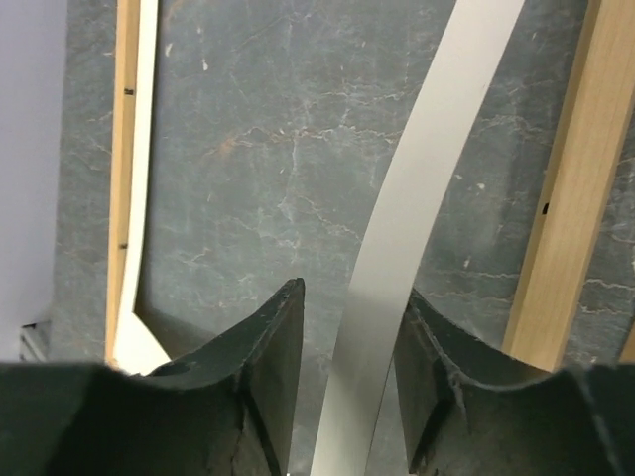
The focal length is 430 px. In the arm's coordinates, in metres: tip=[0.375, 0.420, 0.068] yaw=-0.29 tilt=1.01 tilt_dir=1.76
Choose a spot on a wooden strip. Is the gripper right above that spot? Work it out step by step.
Wooden strip: pixel (626, 19)
Where the gripper would land: (421, 272)
Gap right in the image: about 0.078 m
Gap up in the image: about 0.085 m
Image right, in the arm's axes = (cos(yaw), sin(yaw)) = (cos(-0.29), sin(-0.29)) = (0.958, -0.286)
Image up, in the arm's axes = (-sin(yaw), cos(yaw)) = (0.286, 0.958)
Move = gap right * image right + gap up * image up = 0.078 * (0.958, -0.286) + 0.085 * (0.286, 0.958) = (0.099, 0.059) m
Goal = tip + move = (0.375, 0.420) + (0.099, 0.059) = (0.474, 0.479) m
Distance to move = sqrt(0.099^2 + 0.059^2) = 0.115 m
Lined up (within 0.02 m)? 0.115 >= 0.02, so no
